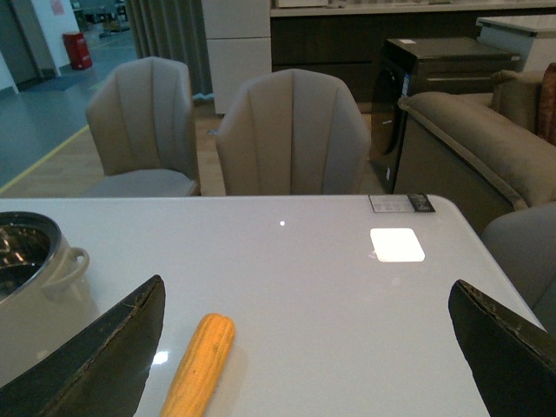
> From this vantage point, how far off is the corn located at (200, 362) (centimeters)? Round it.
~40 cm
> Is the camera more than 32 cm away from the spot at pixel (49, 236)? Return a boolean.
true
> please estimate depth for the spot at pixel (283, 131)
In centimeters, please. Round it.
~102 cm
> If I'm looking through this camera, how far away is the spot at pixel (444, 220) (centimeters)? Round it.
~75 cm
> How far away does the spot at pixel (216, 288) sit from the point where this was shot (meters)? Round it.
~0.58 m
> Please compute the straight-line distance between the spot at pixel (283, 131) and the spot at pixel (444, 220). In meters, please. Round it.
~0.51 m
